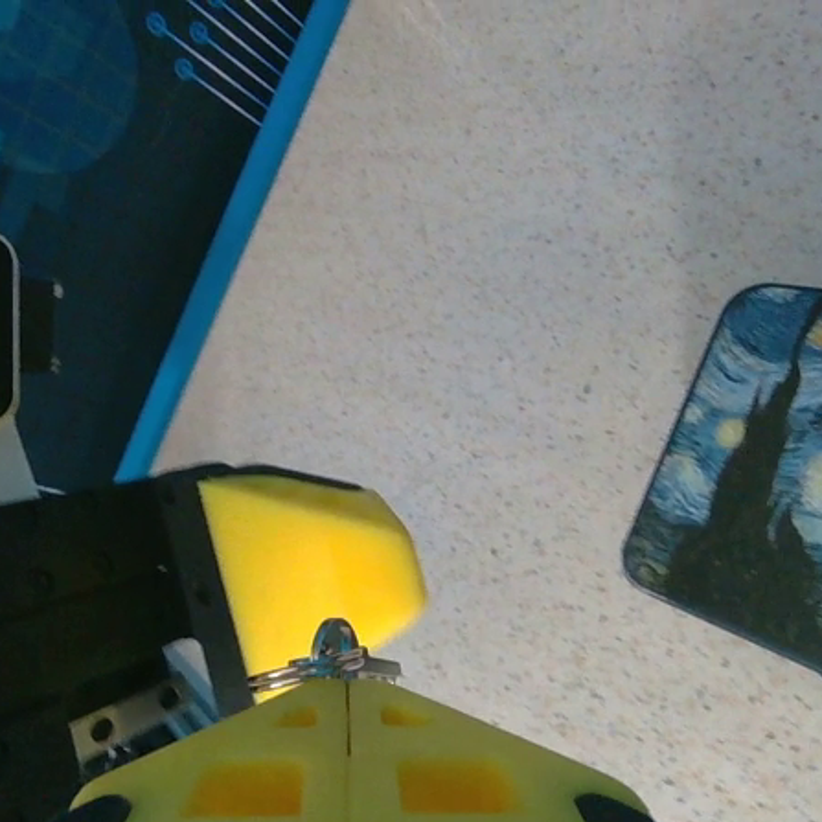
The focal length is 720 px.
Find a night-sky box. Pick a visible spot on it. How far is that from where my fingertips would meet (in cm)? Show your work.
Where the fingertips would meet: at (349, 716), depth ≈ 9.3 cm
Night-sky box: at (778, 479), depth ≈ 25.5 cm
Forward = object depth - fingertip depth = 25.5 - 9.3 = 16.2 cm
Right of the fingertips ≈ 15.5 cm
Down from the fingertips ≈ -2.4 cm
Total distance = √(forward² + right² + down²) = √(16.2² + 15.5² + (-2.4)²) = 22.5 cm
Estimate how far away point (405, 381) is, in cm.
49.7
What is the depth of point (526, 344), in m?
0.436
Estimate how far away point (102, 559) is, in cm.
17.0
